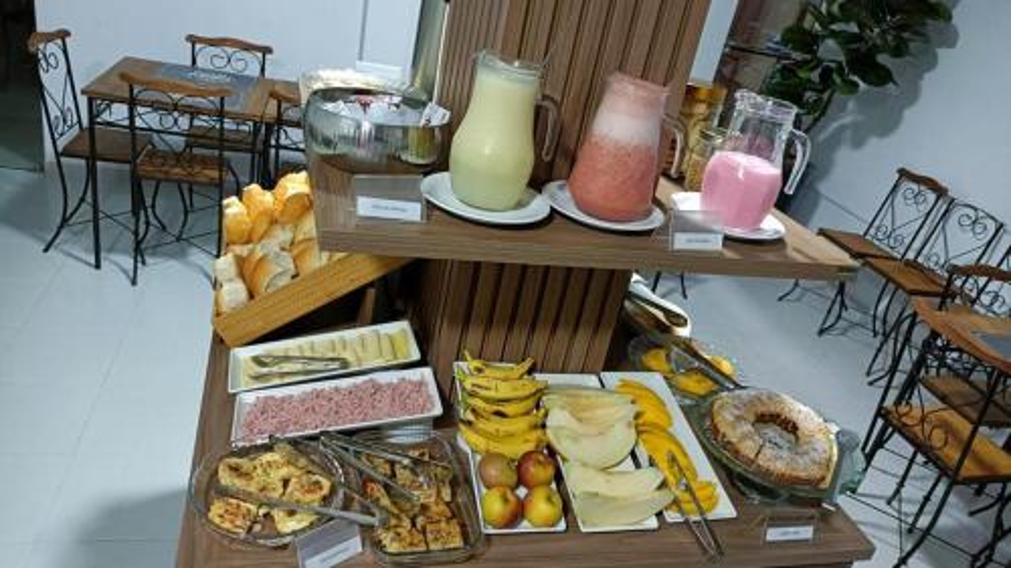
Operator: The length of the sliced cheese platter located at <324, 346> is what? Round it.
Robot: about 0.3 m
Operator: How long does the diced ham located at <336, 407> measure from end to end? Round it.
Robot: about 0.3 m
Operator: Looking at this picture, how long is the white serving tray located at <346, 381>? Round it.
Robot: about 0.3 m
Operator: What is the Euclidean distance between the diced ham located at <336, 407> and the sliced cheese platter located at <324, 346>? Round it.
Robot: about 0.2 m
